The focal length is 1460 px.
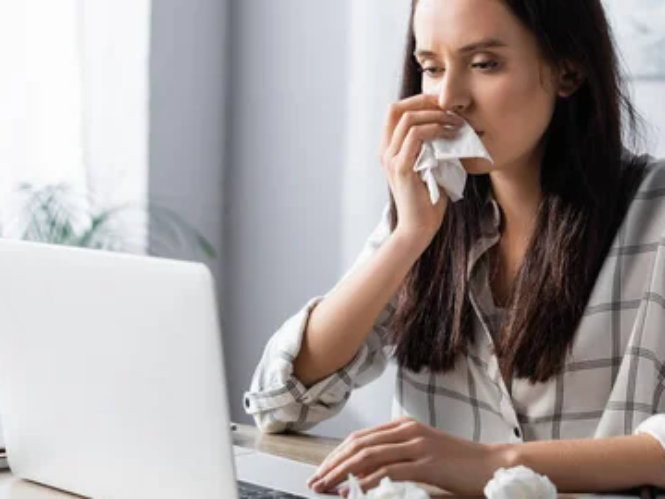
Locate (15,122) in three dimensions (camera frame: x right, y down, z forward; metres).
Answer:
(-0.76, -0.30, 3.54)

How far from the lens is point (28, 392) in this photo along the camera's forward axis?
1422mm

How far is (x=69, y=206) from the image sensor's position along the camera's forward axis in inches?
140

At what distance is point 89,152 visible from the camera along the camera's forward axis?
3.68 meters

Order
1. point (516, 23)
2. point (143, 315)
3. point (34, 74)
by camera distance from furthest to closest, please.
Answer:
point (34, 74) → point (516, 23) → point (143, 315)

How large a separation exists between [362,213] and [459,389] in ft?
6.12

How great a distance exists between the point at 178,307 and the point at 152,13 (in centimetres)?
253

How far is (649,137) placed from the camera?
321 cm

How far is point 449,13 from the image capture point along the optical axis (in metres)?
1.71

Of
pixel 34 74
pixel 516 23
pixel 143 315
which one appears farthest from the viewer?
pixel 34 74

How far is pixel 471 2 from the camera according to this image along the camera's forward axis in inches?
67.3

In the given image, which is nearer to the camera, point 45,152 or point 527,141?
point 527,141

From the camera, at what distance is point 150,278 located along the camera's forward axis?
124 cm

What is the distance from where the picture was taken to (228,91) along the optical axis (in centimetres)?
389

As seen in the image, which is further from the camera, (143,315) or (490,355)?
(490,355)

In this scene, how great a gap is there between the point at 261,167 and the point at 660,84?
3.62 ft

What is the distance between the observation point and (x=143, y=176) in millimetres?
3668

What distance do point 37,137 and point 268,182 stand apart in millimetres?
609

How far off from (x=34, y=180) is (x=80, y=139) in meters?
0.15

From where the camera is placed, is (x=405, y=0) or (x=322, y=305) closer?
(x=322, y=305)

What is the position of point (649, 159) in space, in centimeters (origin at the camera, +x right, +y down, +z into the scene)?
(40, -11, 183)

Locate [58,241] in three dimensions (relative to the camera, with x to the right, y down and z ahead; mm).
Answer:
(-630, -19, 3382)

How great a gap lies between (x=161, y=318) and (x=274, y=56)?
104 inches
